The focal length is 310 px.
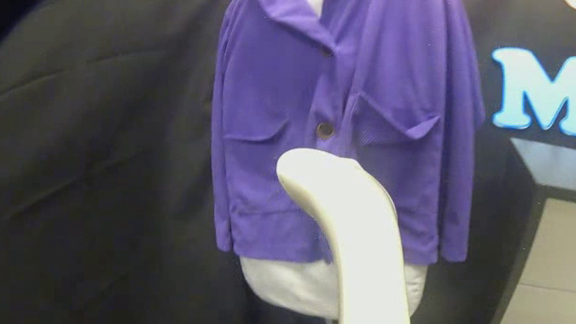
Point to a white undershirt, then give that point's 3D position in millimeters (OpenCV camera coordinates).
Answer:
[321,284], at (46, 215, 437)

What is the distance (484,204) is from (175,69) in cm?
114.2

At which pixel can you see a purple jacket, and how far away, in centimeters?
(349, 97), 36.8 centimeters

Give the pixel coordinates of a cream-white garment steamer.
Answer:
[368, 312]

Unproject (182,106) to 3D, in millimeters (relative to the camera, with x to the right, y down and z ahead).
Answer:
(-358, -226, 978)

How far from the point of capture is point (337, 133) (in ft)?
1.247

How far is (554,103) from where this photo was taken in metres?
0.651

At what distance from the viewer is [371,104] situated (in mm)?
355

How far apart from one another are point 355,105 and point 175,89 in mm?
788

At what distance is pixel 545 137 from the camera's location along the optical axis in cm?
67.9

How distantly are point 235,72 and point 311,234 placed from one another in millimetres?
318

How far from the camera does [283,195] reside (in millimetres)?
447

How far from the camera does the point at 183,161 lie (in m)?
0.972

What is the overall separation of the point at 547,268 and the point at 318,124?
0.380 metres

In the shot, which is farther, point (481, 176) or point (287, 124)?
point (481, 176)

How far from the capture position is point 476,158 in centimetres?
80.9

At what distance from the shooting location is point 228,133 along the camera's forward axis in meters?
0.493

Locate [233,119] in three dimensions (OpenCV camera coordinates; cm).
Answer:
(-8.8, -7.9, 48.5)

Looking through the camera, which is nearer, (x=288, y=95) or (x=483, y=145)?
(x=288, y=95)

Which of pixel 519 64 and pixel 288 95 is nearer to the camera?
pixel 288 95
